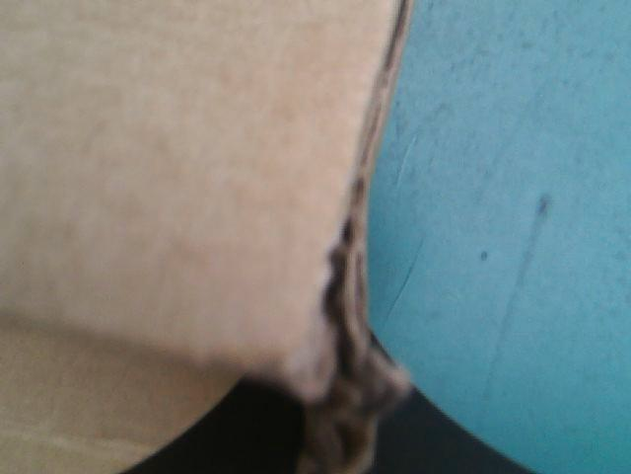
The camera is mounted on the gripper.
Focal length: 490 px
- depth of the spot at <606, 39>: 22.6 centimetres.
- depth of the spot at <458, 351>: 24.4 centimetres.
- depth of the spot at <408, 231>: 24.0 centimetres.
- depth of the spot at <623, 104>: 22.8 centimetres.
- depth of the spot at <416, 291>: 24.2 centimetres.
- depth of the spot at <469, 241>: 23.9 centimetres.
